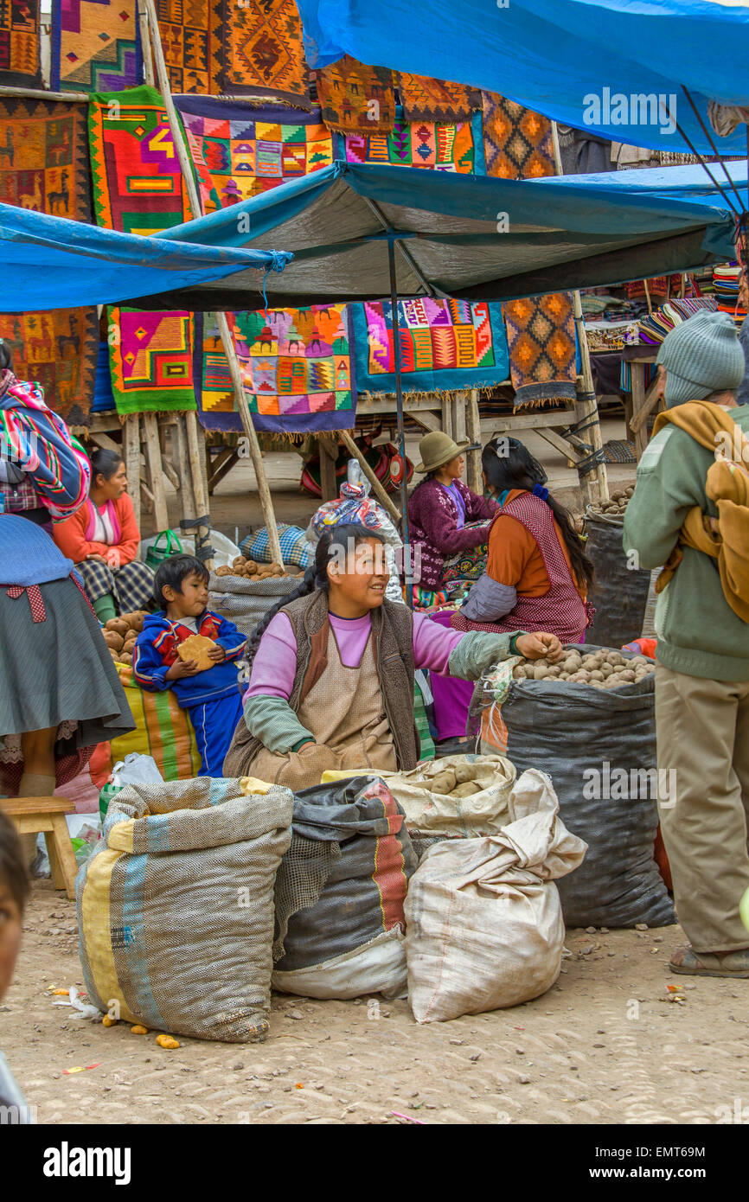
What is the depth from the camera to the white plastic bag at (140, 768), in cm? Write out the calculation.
Edge pixels: (110, 777), (160, 771)
True span parallel to the image plane ≈ 16.9 cm
Span in the image = √((160 − 110)² + (777 − 771)²) = 50 px
Focal length ≈ 1150 px
Distance = focal length × true span ÷ span in the image = 1150 × 16.9 ÷ 50 = 388.7 cm
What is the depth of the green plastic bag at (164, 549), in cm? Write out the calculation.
Edge pixels: (145, 561), (178, 538)
True span parallel to the image plane ≈ 25.8 cm
Span in the image = √((178 − 145)² + (561 − 538)²) = 40 px
Distance = focal length × true span ÷ span in the image = 1150 × 25.8 ÷ 40 = 741.8 cm
